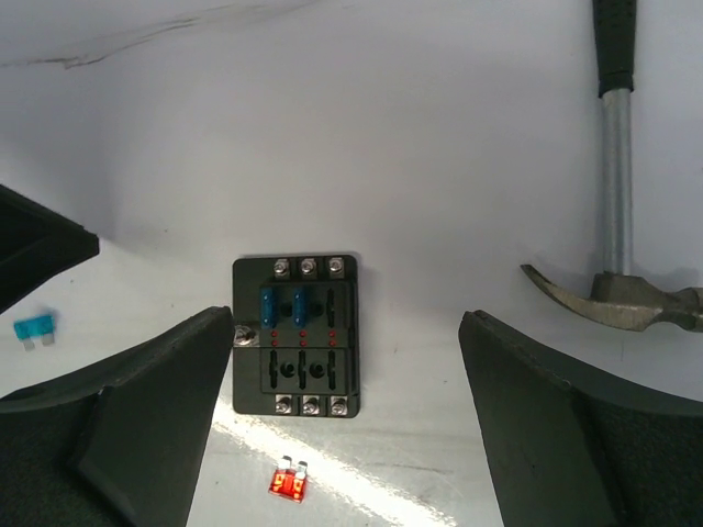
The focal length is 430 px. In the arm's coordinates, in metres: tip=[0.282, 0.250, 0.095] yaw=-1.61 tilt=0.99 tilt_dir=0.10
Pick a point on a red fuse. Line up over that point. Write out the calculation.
Red fuse: at (289, 480)
Where the gripper would land: (375, 315)
Error right in the picture ≈ -0.047 m
Error up in the picture ≈ -0.088 m
Picture right, in the arm's axes = (cos(yaw), sin(yaw)) = (cos(-1.61), sin(-1.61)) = (-0.039, -0.999)
Picture up, in the arm's axes = (-sin(yaw), cos(yaw)) = (0.999, -0.039)
Move = error right * picture right + error up * picture up = -0.047 * (-0.039, -0.999) + (-0.088) * (0.999, -0.039) = (-0.086, 0.050) m
Goal = tip + move = (0.282, 0.250) + (-0.086, 0.050) = (0.196, 0.300) m
Length of the move = sqrt((-0.086)^2 + 0.050^2) = 0.099 m
Already lined up (within 0.02 m)? 0.099 >= 0.02, so no
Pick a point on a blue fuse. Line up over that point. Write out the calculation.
Blue fuse: at (40, 326)
Where the gripper would land: (375, 315)
Error right in the picture ≈ -0.210 m
Error up in the picture ≈ -0.008 m
Picture right, in the arm's axes = (cos(yaw), sin(yaw)) = (cos(-1.61), sin(-1.61)) = (-0.039, -0.999)
Picture up, in the arm's axes = (-sin(yaw), cos(yaw)) = (0.999, -0.039)
Move = error right * picture right + error up * picture up = -0.210 * (-0.039, -0.999) + (-0.008) * (0.999, -0.039) = (0.000, 0.210) m
Goal = tip + move = (0.282, 0.250) + (0.000, 0.210) = (0.282, 0.460) m
Length of the move = sqrt(0.000^2 + 0.210^2) = 0.210 m
Already lined up (within 0.02 m)? 0.210 >= 0.02, so no
